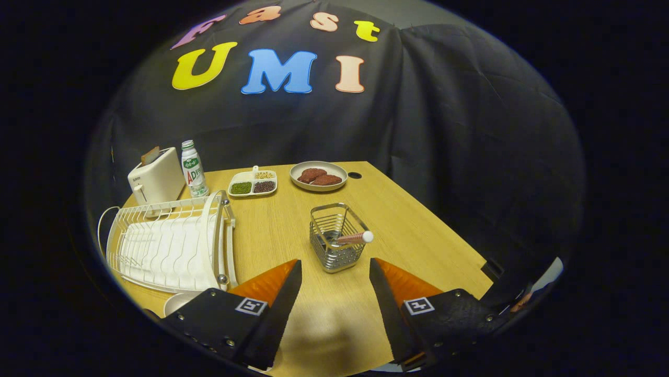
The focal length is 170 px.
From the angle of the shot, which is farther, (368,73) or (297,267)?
(368,73)

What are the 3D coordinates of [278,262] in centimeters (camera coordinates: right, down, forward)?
(-11.2, 14.1, 28.1)

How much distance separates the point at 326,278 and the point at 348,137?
827 mm

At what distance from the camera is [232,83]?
0.488 meters

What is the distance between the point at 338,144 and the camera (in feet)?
2.945

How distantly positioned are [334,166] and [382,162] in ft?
1.577

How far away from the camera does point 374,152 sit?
0.998 meters

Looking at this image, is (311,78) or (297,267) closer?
(297,267)

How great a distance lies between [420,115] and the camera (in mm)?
788

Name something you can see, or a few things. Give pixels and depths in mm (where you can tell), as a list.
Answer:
- wire basket [332,235]
- wooden table [418,230]: 396 mm

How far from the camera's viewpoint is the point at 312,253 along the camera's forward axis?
31.4 centimetres

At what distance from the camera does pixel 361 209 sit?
481 millimetres

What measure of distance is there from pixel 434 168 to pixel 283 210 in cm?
81.3

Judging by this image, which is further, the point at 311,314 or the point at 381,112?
the point at 381,112

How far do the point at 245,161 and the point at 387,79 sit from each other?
956mm

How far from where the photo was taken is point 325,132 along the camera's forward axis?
0.840 metres

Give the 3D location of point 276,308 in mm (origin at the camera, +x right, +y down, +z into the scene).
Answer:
(-36, 73, 72)

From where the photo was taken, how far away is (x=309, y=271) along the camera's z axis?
0.272 meters
